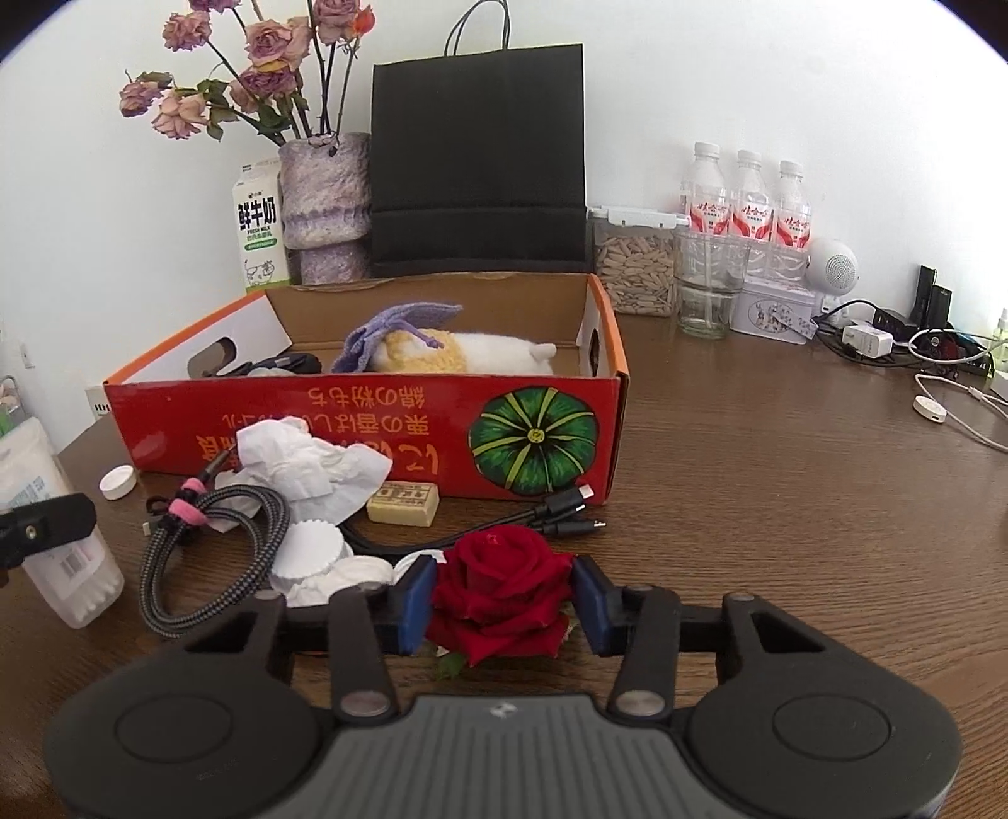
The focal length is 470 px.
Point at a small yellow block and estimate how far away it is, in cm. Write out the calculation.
Location: (400, 501)
Edge pixels: (368, 501), (438, 505)
Size in the image = sqrt((438 - 368)**2 + (505 - 501)**2) = 70 px
Real size ~ 3.4 cm
Depth = focal length * real size / size in the image = 470 * 3.4 / 70 = 22.8 cm
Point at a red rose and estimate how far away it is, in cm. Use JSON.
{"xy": [502, 587], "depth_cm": 13.1}
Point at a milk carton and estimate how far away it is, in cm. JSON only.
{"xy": [257, 189], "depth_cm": 50.1}
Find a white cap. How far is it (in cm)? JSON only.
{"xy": [117, 484], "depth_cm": 23.8}
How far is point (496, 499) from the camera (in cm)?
23.8
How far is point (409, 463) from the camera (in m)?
0.23
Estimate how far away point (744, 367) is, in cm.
39.7
